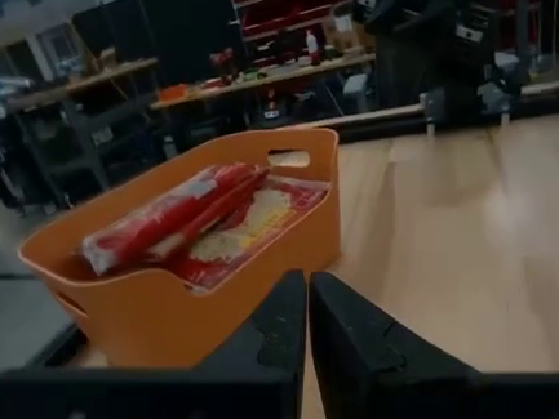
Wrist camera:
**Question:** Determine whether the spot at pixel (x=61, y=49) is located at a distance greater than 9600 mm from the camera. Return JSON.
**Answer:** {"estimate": false}

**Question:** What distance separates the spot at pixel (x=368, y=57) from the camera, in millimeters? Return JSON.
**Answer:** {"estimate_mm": 2670}

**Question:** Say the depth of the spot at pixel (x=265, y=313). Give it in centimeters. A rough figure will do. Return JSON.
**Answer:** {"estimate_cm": 8}

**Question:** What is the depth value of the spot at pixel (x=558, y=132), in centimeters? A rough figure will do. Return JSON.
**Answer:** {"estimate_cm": 56}

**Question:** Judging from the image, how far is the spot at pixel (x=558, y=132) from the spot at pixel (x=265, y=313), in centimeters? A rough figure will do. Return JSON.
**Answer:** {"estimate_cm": 63}

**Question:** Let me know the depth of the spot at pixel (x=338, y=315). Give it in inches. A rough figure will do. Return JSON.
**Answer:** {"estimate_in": 3}

